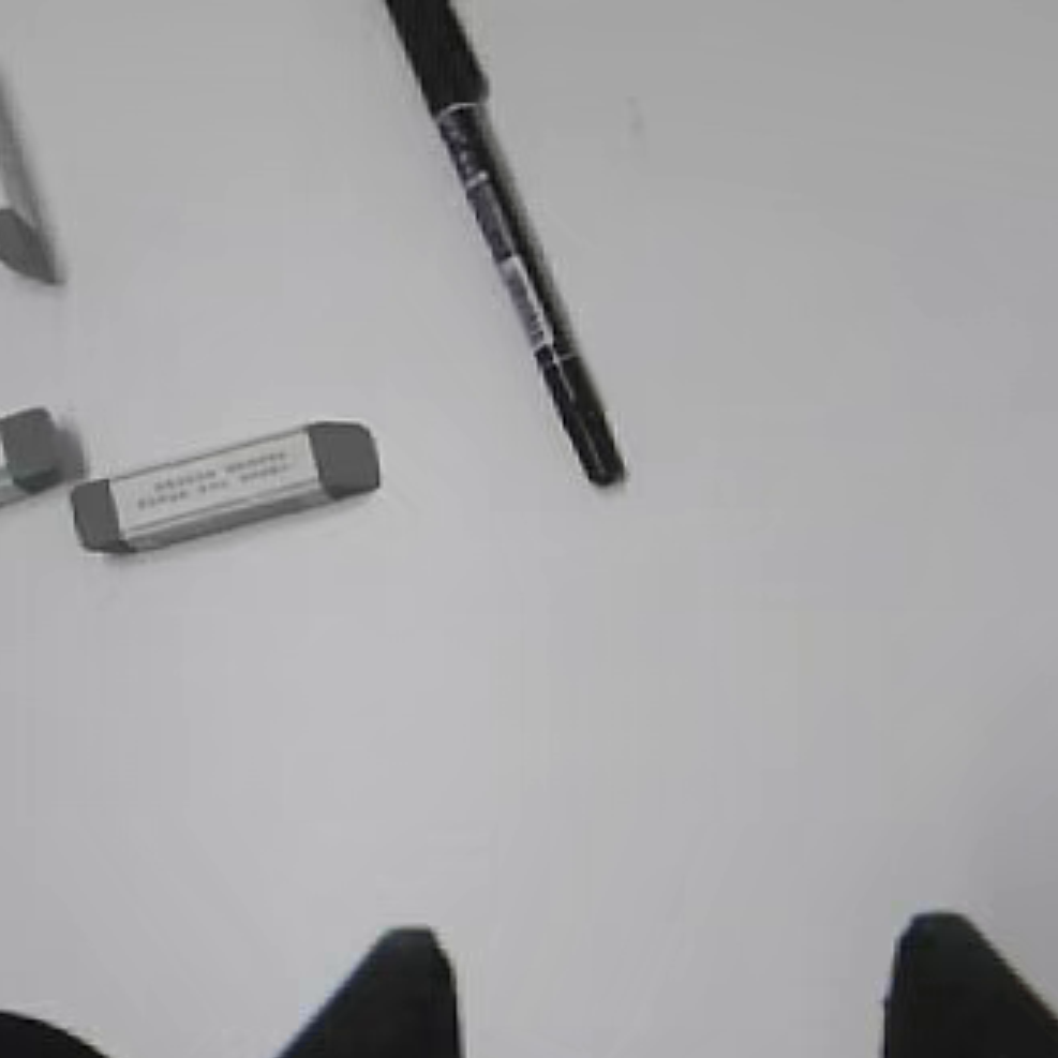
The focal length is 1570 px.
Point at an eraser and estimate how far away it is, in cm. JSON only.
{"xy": [316, 464], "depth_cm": 33.8}
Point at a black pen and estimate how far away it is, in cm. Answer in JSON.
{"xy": [451, 82], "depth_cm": 35.1}
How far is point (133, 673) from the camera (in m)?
0.345
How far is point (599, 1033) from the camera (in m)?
0.330
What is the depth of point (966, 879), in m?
0.329
